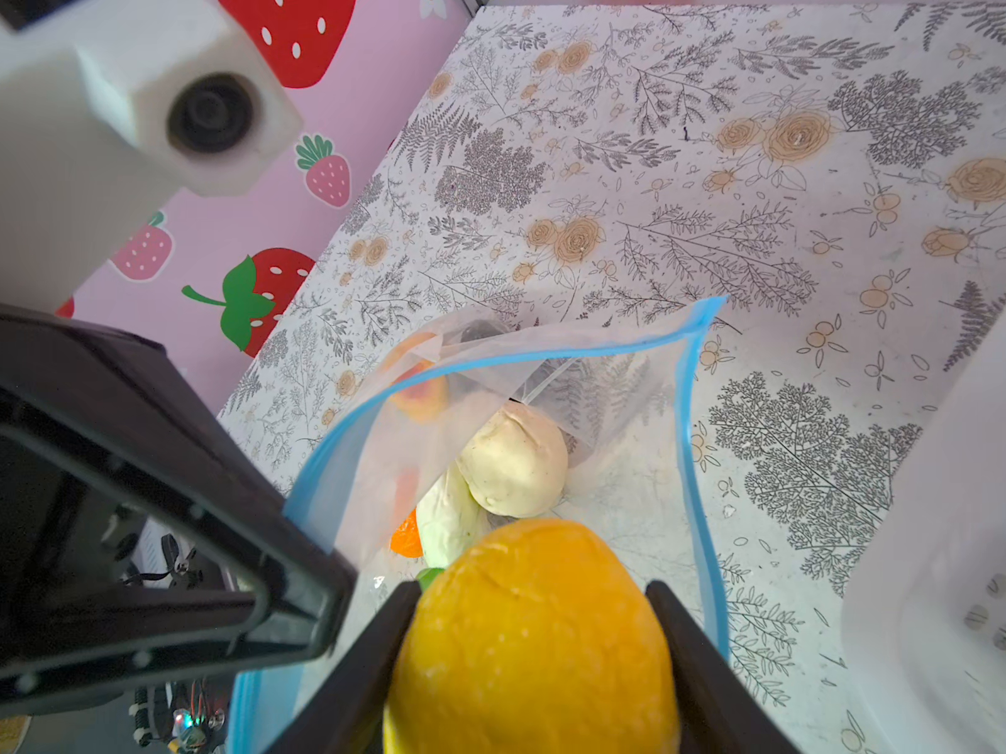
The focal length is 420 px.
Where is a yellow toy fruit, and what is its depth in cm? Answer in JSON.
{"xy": [533, 661], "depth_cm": 6.5}
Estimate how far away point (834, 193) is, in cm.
27.6
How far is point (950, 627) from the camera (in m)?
0.19
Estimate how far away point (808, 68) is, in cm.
31.4
